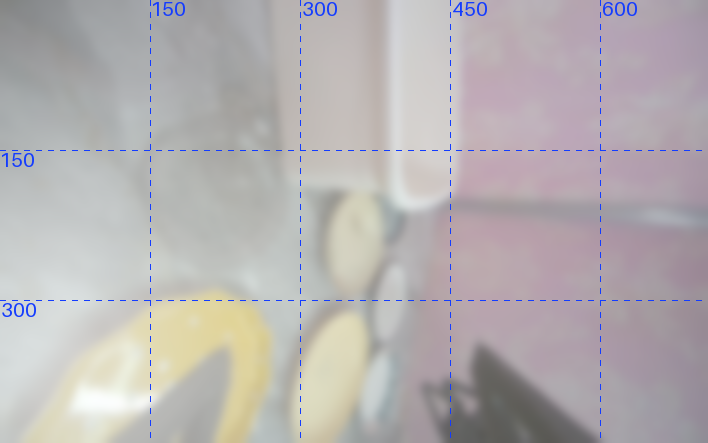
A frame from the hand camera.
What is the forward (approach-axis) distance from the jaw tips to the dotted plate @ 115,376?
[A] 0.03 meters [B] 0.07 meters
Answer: B
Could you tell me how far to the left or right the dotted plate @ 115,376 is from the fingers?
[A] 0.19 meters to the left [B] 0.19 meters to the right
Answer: A
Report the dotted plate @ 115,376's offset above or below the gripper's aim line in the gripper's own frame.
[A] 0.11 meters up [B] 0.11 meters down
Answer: B
